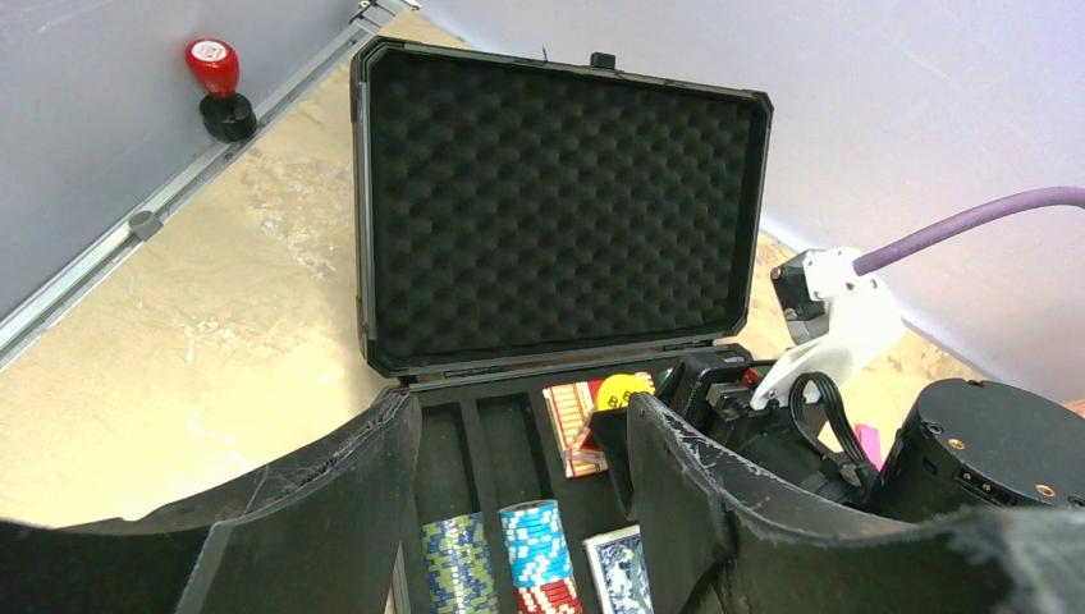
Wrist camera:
> Could you tell me the width of the lid located at (559, 179)?
Options: 14.5cm | 21.1cm
21.1cm
> What depth does the camera see the lid located at (559, 179) at?
Options: 8.2cm | 41.1cm | 14.0cm | 24.0cm
41.1cm
